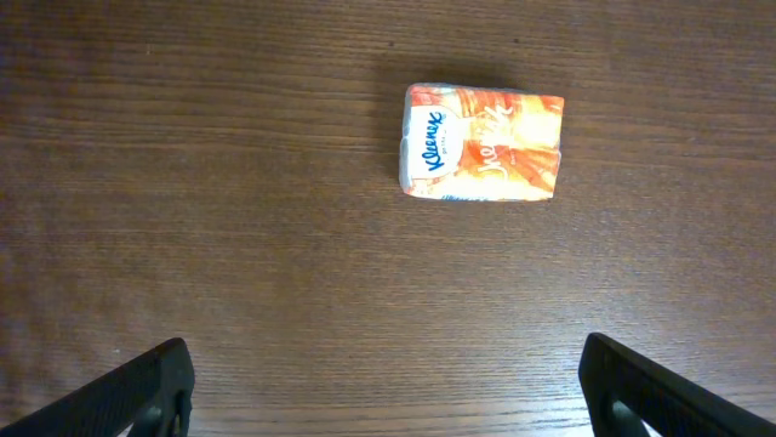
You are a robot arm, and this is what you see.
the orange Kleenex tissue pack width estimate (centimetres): 5.2
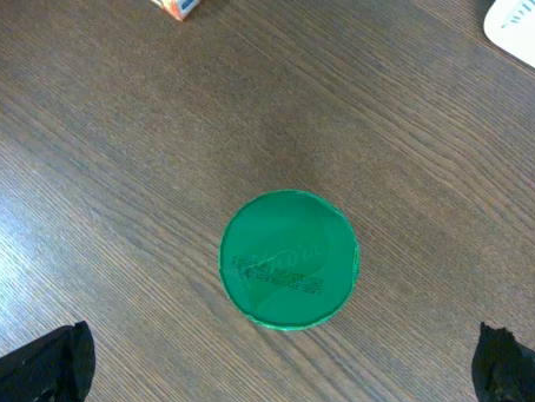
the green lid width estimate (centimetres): 6.5
